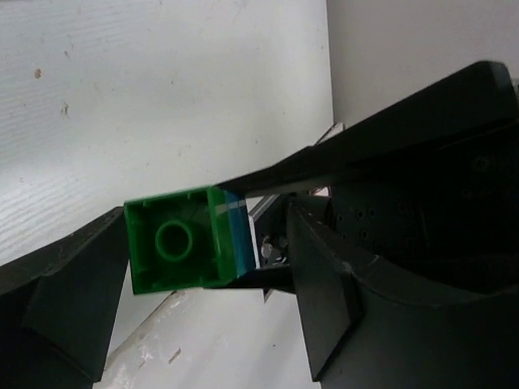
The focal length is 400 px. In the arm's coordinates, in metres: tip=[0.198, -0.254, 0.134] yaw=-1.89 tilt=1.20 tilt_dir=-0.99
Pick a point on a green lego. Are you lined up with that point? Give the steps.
Green lego: pixel (179, 236)
Where the gripper would land, going straight down: (214, 214)
Gap right in the picture ~ -0.017 m
Gap up in the picture ~ -0.006 m
Picture right, in the arm's axes = (cos(yaw), sin(yaw)) = (cos(-1.89), sin(-1.89)) = (-0.314, -0.949)
Picture up, in the arm's axes = (-sin(yaw), cos(yaw)) = (0.949, -0.314)
Move = gap right * picture right + gap up * picture up = -0.017 * (-0.314, -0.949) + (-0.006) * (0.949, -0.314) = (0.000, 0.018) m
New position = tip + move = (0.198, -0.254) + (0.000, 0.018) = (0.198, -0.236) m
Length of the move = sqrt(0.000**2 + 0.018**2) = 0.018 m
Lined up (within 0.02 m)? 0.018 < 0.02, so yes
